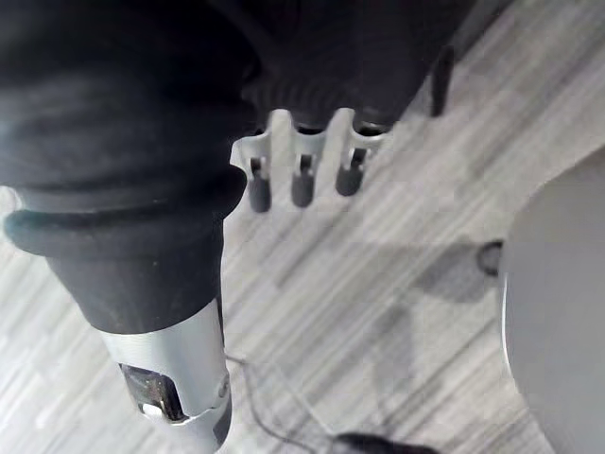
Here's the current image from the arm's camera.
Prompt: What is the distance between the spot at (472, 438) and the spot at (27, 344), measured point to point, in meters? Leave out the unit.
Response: 1.289

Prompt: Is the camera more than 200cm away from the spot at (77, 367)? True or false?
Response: false

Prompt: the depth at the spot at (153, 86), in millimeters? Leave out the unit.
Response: 39

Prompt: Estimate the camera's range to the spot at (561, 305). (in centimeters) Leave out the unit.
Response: 12.0

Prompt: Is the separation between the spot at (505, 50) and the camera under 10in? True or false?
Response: false

